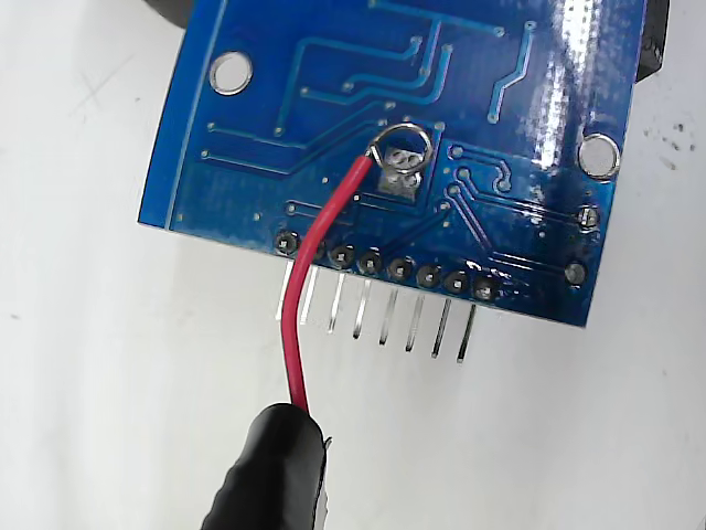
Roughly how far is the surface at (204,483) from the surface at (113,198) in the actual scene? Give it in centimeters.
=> It comes to 9.4 centimeters.
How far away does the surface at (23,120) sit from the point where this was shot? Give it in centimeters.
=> Roughly 22.4 centimeters from the viewpoint.
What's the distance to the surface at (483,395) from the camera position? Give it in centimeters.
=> It's about 21.9 centimeters away.
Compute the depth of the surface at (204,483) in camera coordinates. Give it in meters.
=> About 0.227 meters from the camera.
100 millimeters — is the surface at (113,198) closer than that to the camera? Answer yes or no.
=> No
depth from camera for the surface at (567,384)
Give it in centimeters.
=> It's 21.7 centimeters away.
